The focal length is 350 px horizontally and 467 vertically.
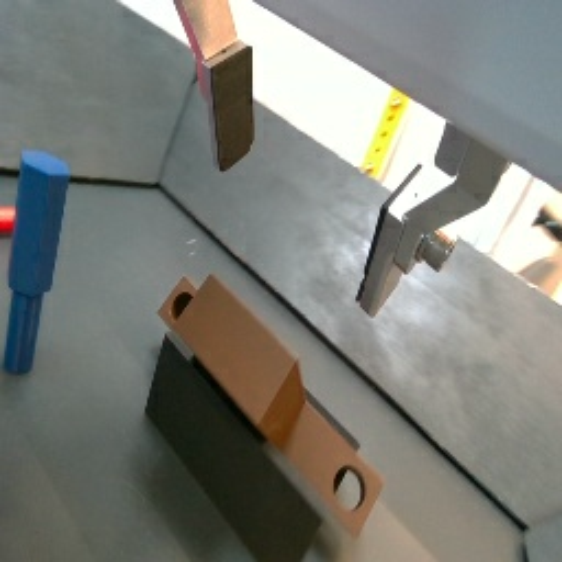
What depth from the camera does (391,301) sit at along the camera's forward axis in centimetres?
42.1

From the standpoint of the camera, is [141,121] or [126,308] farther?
[141,121]

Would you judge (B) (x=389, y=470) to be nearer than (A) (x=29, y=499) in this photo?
No

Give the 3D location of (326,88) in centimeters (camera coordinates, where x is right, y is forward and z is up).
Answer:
(8.7, 57.9, 24.7)

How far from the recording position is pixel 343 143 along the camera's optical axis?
23.44 inches

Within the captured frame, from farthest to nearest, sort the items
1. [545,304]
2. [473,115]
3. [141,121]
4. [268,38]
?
1. [268,38]
2. [141,121]
3. [545,304]
4. [473,115]

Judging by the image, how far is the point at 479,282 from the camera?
42.3cm

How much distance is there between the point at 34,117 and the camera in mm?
378

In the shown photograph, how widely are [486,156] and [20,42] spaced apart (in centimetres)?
47.5

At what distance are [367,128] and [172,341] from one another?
0.48 metres

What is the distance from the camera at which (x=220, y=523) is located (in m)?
0.20

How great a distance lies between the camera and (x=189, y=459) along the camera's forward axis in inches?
8.30

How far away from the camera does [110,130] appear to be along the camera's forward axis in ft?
1.51

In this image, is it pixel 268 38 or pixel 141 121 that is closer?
pixel 141 121

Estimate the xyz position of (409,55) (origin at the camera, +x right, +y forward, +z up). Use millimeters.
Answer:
(26, 66, 33)

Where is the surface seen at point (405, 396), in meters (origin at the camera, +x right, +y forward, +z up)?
(0.144, 0.378, -0.093)

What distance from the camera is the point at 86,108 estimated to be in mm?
433

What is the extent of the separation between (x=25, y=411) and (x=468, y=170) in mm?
229

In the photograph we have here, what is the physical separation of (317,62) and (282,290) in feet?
1.06

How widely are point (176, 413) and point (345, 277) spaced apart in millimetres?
281

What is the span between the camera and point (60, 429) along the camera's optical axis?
0.635 feet

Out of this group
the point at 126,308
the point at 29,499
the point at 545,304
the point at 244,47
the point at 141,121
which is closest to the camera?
the point at 244,47

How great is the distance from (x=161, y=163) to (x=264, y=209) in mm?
178
